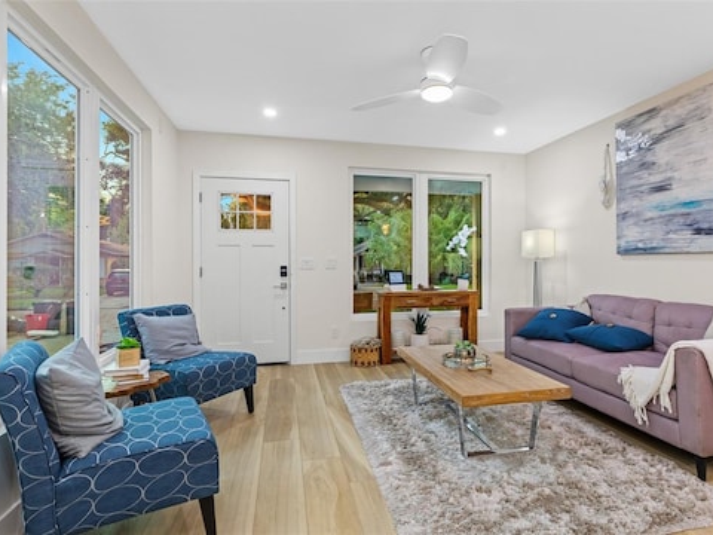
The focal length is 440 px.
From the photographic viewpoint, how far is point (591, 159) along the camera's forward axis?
415 cm

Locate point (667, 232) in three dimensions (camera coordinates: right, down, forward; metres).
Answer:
(2.46, -0.28, 3.26)

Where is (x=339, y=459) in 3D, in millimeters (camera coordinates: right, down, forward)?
(-89, 1094, 2520)

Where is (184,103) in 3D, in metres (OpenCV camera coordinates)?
(-1.44, -1.39, 3.88)

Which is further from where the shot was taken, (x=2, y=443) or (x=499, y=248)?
(x=499, y=248)

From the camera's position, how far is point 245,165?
4806mm

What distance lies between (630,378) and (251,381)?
2513 mm

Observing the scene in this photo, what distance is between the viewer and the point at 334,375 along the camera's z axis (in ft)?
14.3

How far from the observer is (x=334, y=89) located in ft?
11.4

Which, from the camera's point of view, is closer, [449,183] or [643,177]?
[643,177]

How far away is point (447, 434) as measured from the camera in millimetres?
2715

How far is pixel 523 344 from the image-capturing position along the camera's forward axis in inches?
145

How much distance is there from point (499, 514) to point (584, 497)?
452mm

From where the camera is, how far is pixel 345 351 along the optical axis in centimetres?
497

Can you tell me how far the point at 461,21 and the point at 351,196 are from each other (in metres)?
2.75

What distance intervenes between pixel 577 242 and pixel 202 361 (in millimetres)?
3701

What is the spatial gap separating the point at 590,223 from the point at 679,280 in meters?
1.14

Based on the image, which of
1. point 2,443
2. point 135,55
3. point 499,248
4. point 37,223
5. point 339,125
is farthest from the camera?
point 499,248

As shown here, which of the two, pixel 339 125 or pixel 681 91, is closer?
pixel 681 91

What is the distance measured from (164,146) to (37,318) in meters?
2.24

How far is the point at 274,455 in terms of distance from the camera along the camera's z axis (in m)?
2.62

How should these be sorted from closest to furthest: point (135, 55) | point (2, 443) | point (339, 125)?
1. point (2, 443)
2. point (135, 55)
3. point (339, 125)

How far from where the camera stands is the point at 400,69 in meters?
3.04
